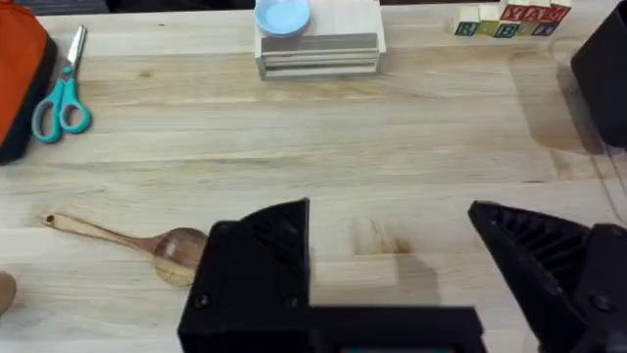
**Question:** what's the real distance point [438, 133] to point [411, 284]
(Unit: inches)
**Answer:** 8.5 in.

**Question:** Tell me the distance from the camera to point [105, 205]. (Unit: inches)
**Answer:** 18.9 in.

**Question:** What's the camera-distance offset of point [478, 59] beyond point [411, 284], in inches?
**Answer:** 4.5 in.

**Question:** Is point [204, 102] at less than 13 in from the camera? Write 1 for yes and 0 for no.
**Answer:** 0

**Question:** What's the distance to point [438, 133] from the camera position, in inches?
**Answer:** 20.0 in.

**Question:** Let me know the depth of point [23, 284]. (Unit: inches)
**Answer:** 17.6 in.

